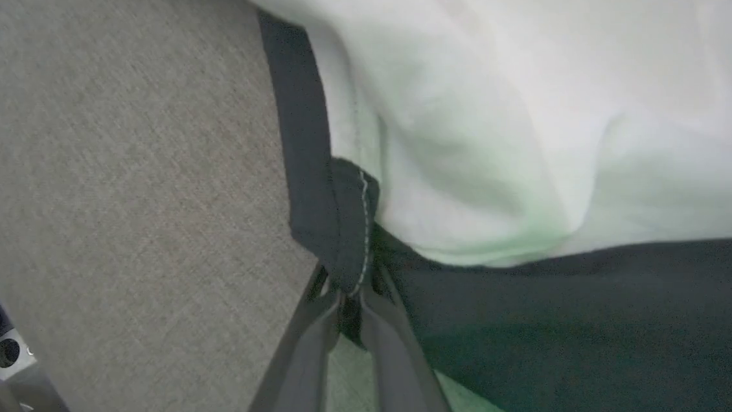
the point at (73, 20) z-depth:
10.1 cm
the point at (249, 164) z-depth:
10.4 cm
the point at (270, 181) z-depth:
10.4 cm
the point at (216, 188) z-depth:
10.2 cm
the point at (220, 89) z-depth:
10.4 cm
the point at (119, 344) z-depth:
9.7 cm
